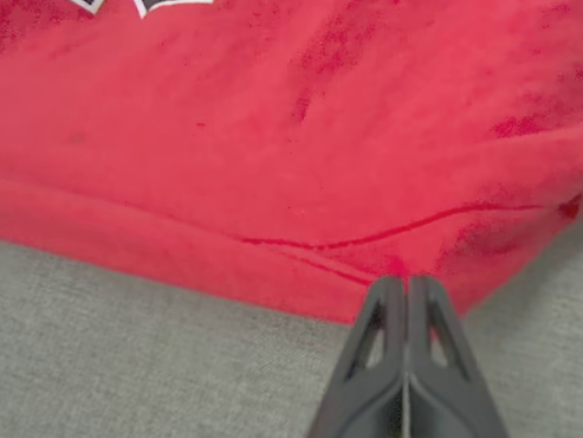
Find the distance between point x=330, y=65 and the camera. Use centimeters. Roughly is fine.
19 centimeters
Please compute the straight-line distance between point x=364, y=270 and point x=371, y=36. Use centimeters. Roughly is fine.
8 centimeters
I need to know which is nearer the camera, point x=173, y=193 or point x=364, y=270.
point x=364, y=270
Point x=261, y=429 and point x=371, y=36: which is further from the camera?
point x=371, y=36
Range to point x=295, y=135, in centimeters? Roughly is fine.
18 centimeters
